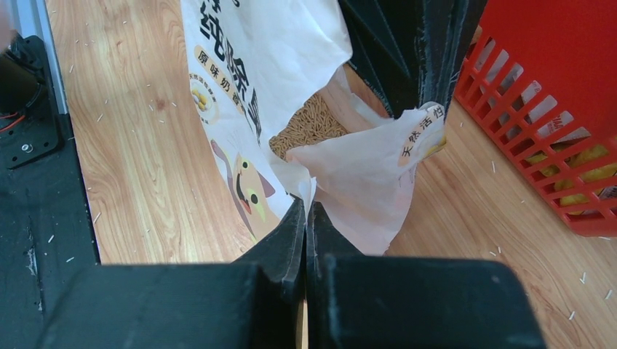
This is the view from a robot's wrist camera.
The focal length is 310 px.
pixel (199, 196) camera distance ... 34.2 cm
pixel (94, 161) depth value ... 37.2 cm
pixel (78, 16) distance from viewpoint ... 45.9 cm
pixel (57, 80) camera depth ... 42.2 cm
